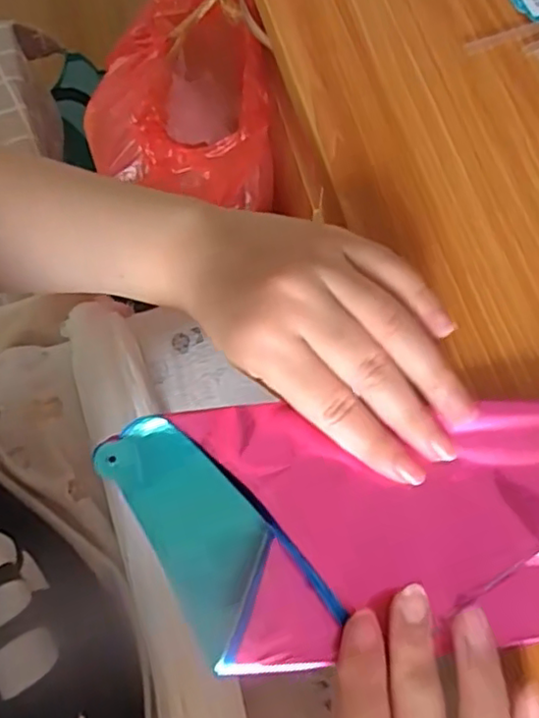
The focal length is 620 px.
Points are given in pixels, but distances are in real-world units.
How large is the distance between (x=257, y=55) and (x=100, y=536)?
38.9 centimetres

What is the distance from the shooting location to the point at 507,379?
0.887ft

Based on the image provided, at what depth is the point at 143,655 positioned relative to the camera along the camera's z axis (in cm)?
43.0

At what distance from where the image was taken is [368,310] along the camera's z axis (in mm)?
240

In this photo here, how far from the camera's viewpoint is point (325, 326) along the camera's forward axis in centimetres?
24.1

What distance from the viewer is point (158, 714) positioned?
16.58 inches

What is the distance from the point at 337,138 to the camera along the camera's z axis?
0.308m

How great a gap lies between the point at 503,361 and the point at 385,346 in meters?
0.068

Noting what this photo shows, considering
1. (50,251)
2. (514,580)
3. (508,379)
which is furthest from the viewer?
(50,251)

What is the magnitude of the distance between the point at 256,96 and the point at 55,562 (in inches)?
15.08

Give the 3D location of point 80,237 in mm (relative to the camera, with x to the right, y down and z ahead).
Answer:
(-93, -61, 307)

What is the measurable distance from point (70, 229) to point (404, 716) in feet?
0.815

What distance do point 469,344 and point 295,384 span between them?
87 mm

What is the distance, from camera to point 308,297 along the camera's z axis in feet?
0.794

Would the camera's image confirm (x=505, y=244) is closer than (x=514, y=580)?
No

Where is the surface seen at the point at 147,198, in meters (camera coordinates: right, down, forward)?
(-0.061, -0.081, 0.306)

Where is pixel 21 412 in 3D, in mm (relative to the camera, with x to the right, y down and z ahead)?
(-179, 36, 467)

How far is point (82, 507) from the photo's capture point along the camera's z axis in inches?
17.38

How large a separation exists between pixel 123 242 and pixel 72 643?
0.273 meters

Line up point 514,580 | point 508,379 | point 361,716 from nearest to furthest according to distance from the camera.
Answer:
1. point 361,716
2. point 514,580
3. point 508,379

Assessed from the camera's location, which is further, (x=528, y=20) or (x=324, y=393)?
(x=528, y=20)

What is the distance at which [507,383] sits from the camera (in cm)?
27.0

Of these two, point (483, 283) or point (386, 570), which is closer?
point (386, 570)
